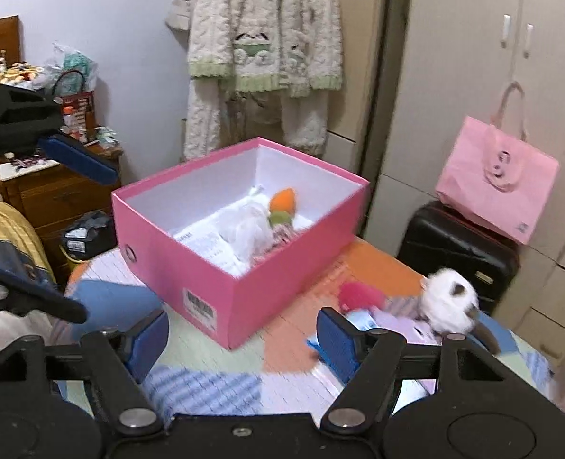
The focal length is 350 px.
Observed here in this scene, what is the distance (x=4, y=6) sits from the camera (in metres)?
0.828

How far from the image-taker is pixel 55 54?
106.9cm

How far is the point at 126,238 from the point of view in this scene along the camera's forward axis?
1.310 ft

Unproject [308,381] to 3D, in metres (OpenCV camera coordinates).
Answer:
(0.030, 0.158, 0.345)

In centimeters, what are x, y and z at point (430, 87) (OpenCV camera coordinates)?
(47.3, -44.2, 98.1)

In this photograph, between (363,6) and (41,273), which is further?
(363,6)

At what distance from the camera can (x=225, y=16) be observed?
0.891 metres

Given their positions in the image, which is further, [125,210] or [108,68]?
[108,68]

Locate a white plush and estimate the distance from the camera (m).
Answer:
(449, 299), 0.391 m

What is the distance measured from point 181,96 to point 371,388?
1766mm

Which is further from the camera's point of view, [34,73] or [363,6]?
[363,6]

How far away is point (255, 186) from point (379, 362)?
0.562 meters

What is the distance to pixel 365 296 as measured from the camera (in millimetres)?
409

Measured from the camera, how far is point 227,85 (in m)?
1.066

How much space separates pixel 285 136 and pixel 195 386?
121.9 centimetres

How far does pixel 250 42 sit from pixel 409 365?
1086 mm

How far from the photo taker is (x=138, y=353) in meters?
0.097

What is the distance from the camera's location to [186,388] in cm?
31.5

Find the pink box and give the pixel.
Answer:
[229,235]
